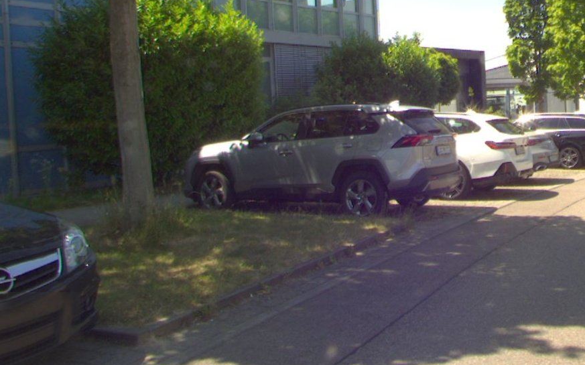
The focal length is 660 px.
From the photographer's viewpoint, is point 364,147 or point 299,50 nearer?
point 364,147

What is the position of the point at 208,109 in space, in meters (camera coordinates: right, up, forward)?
(-1.73, 1.50, 14.50)

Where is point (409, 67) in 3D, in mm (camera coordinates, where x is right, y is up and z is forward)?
(3644, 3476, 20294)

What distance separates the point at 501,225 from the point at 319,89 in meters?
11.6

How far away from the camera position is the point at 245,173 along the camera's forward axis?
414 inches

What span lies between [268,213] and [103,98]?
4.36m

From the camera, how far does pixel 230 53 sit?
14.4 metres

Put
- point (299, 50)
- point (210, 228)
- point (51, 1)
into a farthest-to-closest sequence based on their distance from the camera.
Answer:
point (299, 50), point (51, 1), point (210, 228)

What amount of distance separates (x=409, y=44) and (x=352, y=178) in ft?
40.2

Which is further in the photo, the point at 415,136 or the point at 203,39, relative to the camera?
the point at 203,39

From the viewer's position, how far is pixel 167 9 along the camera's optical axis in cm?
1441

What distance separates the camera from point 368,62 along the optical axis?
65.5 feet

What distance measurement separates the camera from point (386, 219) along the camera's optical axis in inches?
349

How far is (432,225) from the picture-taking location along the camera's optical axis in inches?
351

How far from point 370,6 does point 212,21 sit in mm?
13456

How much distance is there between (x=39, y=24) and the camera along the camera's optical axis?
53.5 ft

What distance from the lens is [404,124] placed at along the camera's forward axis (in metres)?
9.22

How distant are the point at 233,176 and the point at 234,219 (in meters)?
1.39

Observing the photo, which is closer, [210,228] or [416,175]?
[210,228]

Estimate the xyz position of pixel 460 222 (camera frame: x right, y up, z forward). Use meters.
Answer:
(2.32, -0.55, 8.95)

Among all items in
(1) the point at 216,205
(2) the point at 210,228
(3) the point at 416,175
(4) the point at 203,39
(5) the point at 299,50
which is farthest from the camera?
(5) the point at 299,50

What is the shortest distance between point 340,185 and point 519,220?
2.65 m

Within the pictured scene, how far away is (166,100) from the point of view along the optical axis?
13.7 m
